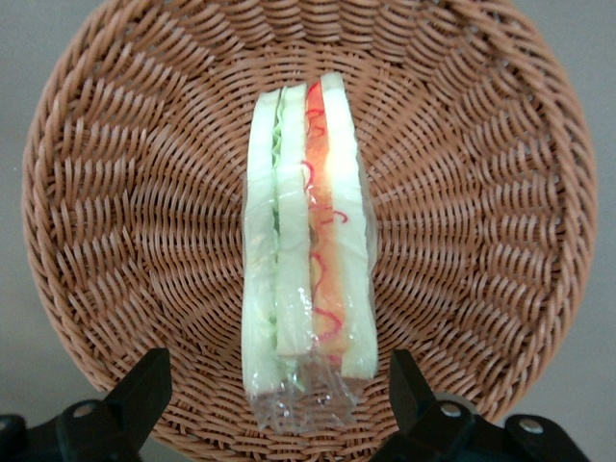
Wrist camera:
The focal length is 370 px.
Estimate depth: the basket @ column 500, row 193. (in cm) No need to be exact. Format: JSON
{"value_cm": 21}
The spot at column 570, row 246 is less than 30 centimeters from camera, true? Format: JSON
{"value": true}
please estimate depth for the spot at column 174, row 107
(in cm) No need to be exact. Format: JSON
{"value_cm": 22}
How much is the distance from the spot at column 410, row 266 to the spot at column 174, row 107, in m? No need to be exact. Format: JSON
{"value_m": 0.17}
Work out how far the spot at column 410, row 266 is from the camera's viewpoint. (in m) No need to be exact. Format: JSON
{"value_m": 0.23}
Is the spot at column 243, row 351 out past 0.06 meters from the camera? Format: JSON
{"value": true}
